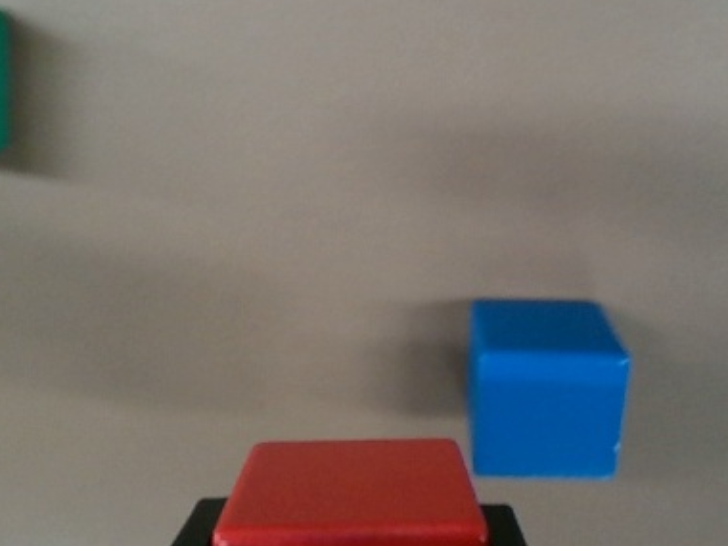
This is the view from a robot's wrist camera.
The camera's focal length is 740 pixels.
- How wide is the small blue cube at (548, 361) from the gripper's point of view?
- 5.1 cm
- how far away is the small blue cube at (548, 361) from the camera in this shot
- 24.1 cm
